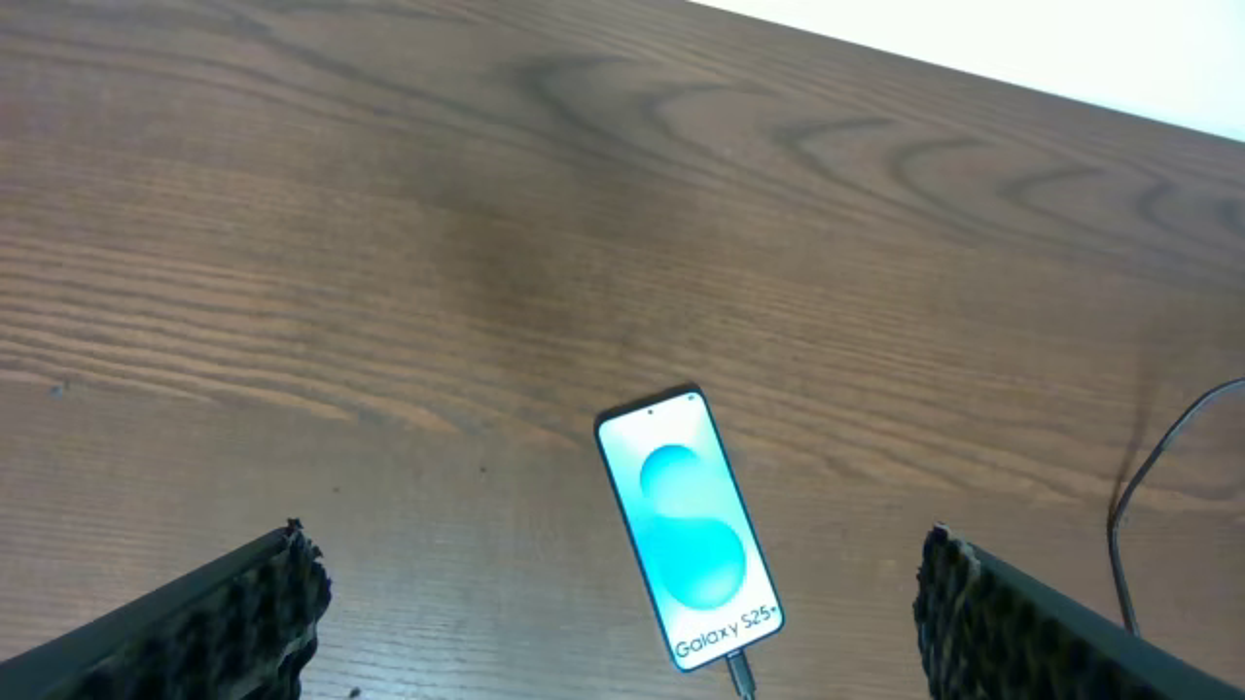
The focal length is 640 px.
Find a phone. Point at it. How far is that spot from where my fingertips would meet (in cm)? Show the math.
Where the fingertips would meet: pixel (621, 574), depth ≈ 9.5 cm
Phone: pixel (664, 454), depth ≈ 39.5 cm
Forward = object depth - fingertip depth = 39.5 - 9.5 = 30.0 cm
Right of the fingertips ≈ 2.3 cm
Down from the fingertips ≈ 3.1 cm
Total distance = sqrt(forward^2 + right^2 + down^2) = sqrt(30.0^2 + 2.3^2 + 3.1^2) = 30.2 cm
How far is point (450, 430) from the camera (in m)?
0.38
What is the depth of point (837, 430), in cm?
43.6
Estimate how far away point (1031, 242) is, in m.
0.51
